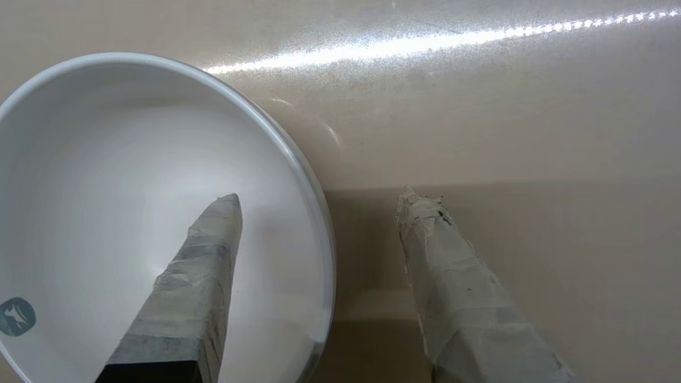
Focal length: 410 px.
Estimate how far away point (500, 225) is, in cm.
15.0
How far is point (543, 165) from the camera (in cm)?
14.3
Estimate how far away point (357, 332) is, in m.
0.172
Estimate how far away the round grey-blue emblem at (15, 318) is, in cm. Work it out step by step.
Real size ≈ 1.2 cm
Opposite edges: (4, 301), (25, 333)
Size in pixels = √((25 − 4)² + (333 − 301)²) = 38 px
Depth = focal length × real size / size in pixels = 410 × 1.2 / 38 = 12.9 cm
